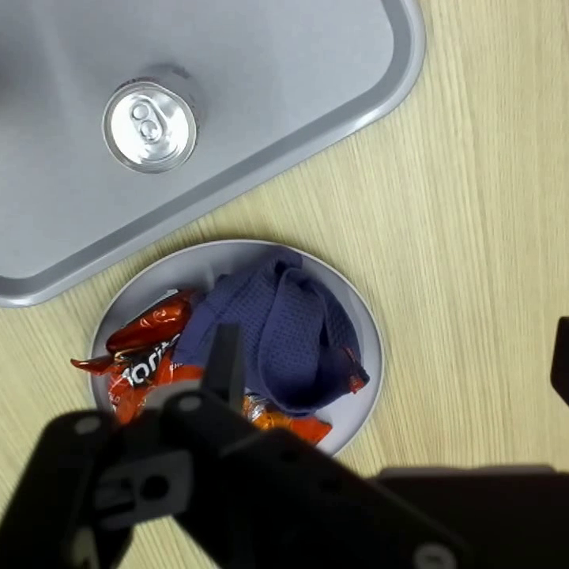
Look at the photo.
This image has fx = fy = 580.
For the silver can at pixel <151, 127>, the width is 5.6 centimeters.
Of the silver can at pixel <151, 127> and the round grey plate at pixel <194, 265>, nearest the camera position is the silver can.
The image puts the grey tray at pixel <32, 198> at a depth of 45.2 centimeters.
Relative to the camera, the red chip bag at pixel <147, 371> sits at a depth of 44.5 centimeters.
